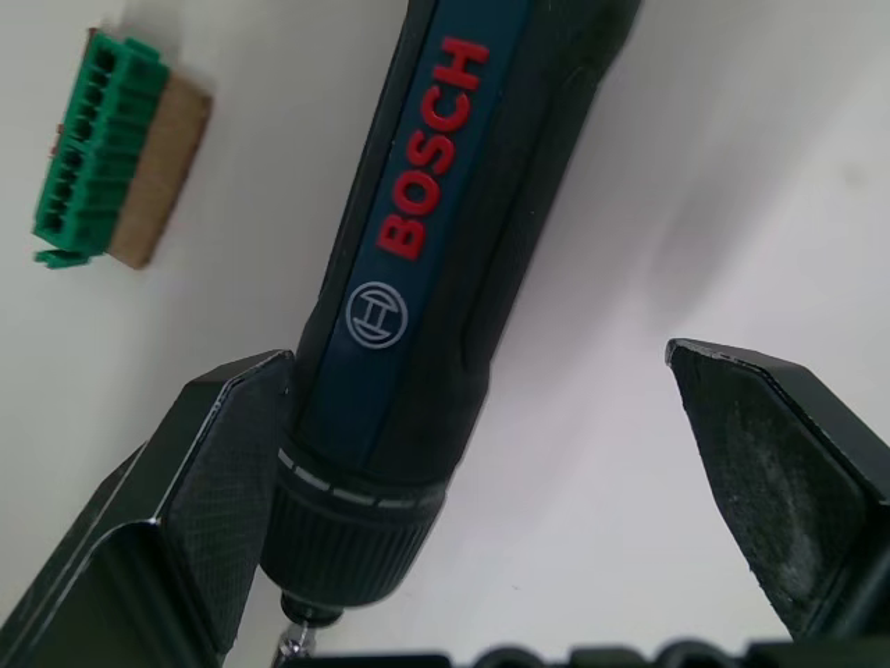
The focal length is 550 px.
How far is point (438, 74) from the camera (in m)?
0.082
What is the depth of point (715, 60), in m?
0.101
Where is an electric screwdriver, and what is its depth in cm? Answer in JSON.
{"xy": [492, 80], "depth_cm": 8.1}
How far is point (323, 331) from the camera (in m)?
0.096
